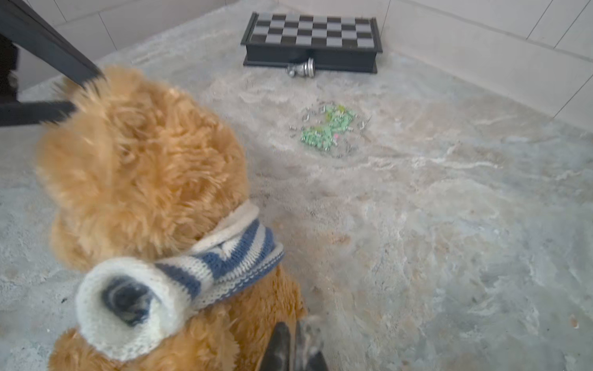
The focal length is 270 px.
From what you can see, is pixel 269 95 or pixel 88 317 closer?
pixel 88 317

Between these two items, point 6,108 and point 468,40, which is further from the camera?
point 468,40

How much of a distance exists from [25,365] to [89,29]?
1.857 ft

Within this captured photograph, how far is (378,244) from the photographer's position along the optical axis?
0.297 m

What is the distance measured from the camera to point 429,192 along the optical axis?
0.341 meters

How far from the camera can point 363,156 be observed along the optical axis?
0.371m

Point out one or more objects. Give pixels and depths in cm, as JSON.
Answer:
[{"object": "blue-and-white striped knitted sweater", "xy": [225, 257], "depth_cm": 12.6}]

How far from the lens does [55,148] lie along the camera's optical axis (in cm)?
11.5

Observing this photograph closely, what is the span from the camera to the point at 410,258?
0.951 feet

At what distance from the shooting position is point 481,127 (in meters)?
0.413

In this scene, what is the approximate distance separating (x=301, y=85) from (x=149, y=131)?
0.379 m

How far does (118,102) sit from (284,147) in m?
0.270

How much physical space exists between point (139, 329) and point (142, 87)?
10.2 centimetres

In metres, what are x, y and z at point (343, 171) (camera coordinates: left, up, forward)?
(-0.061, 0.017, 0.356)

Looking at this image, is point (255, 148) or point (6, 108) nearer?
point (6, 108)

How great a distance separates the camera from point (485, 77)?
0.486 metres

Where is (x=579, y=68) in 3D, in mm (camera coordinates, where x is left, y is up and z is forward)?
(-413, 161, 407)

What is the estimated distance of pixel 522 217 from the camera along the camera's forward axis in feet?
1.062
